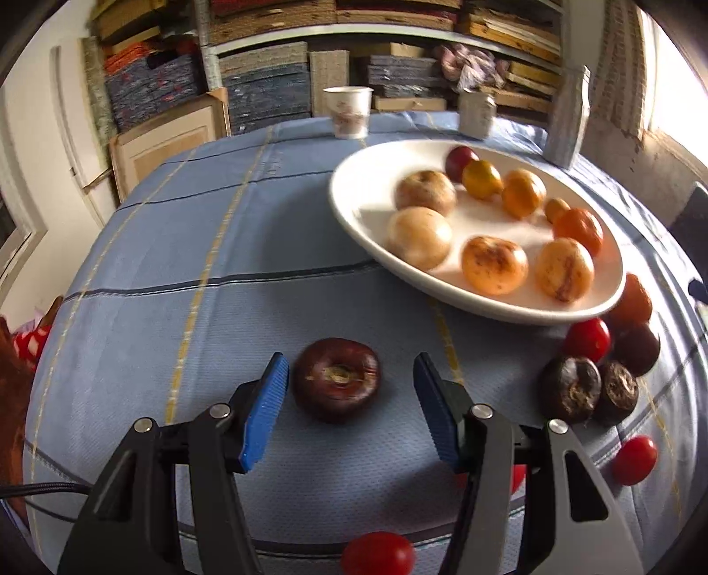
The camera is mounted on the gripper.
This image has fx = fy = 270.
**Question:** Tell me the distance between the camera and the spot at pixel (332,185). Write numbers in words.
**Answer:** Nineteen centimetres.

**Question:** Could you estimate how far the dark maroon fruit seen at (336,385) is from the camera? Write numbers in words.
**Answer:** Eleven centimetres.

**Question:** What is the depth value of the spot at pixel (313,165)? Write numbers in words.
**Answer:** Thirty-one centimetres.

**Question:** How much distance separates the camera from the white oval plate seen at (509,310)? Write numbers in words.
**Answer:** Eleven centimetres.

**Question:** How far does the paper cup seen at (350,111) lie from the point of view of this shot? Write numbers in words.
**Answer:** Thirty-five centimetres.

**Question:** is the spot at pixel (155,152) nearer to camera compared to the spot at pixel (440,260)
Write 1 for yes and 0 for no.
**Answer:** 0

**Question:** What's the range from the camera to the spot at pixel (541,132)? Write numbers in words.
**Answer:** Forty-four centimetres.

**Question:** Which is further off, the spot at pixel (336,470) or the spot at pixel (402,241)?
**Answer:** The spot at pixel (402,241).

